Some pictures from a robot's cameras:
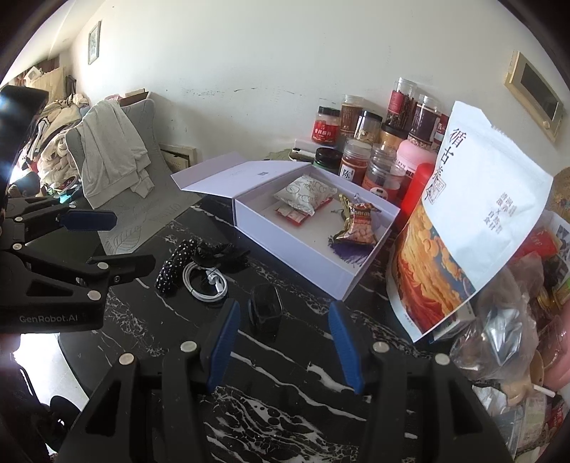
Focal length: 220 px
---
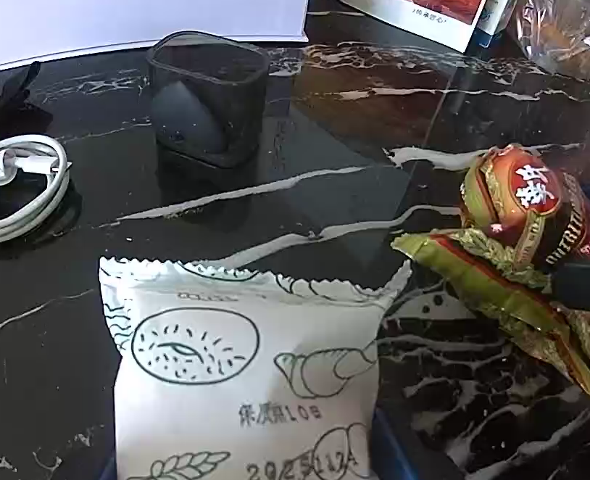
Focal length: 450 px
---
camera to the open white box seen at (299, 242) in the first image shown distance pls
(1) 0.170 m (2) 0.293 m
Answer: (2)
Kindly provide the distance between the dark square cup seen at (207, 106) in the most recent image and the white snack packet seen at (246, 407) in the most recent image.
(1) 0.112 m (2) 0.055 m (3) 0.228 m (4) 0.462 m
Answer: (1)
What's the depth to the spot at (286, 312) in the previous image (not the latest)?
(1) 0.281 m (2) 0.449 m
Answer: (1)
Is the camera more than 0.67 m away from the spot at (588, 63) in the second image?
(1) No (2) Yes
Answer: (1)
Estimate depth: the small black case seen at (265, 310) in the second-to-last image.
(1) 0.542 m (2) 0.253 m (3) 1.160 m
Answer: (2)
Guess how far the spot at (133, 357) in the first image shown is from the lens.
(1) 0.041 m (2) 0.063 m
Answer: (2)
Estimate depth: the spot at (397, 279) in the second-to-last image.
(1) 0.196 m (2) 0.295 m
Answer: (2)
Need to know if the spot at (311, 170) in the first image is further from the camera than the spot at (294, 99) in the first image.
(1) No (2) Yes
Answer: (1)
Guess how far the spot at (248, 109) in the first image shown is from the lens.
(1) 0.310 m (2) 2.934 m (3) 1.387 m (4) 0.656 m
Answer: (4)
